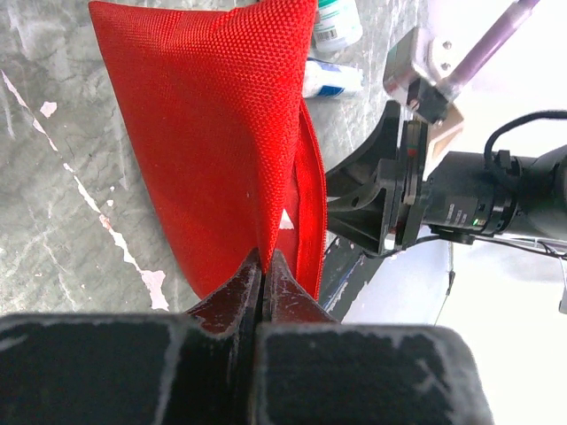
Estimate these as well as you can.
What depth would a depth sensor at the camera report for the spot at x=267, y=104?
A) 0.094 m B) 0.178 m C) 0.026 m D) 0.050 m
Answer:
A) 0.094 m
How far does the camera sit from the spot at x=250, y=234?
A) 0.032 m B) 0.068 m C) 0.144 m D) 0.304 m
Answer:
C) 0.144 m
Quick one: the spot at x=200, y=318 nearer the lens than the spot at x=461, y=268?
A) Yes B) No
Answer:
A) Yes
Length of the straight line joining the spot at x=158, y=127 and the spot at x=267, y=104?
A) 0.007 m B) 0.034 m C) 0.016 m D) 0.072 m
Answer:
D) 0.072 m
The spot at x=415, y=157 is less than 0.11 m from camera, true?
A) Yes B) No
Answer:
B) No
Which of these is closer to the viewer: the spot at x=158, y=127 or the spot at x=240, y=177?
A) the spot at x=158, y=127 B) the spot at x=240, y=177
Answer:
B) the spot at x=240, y=177
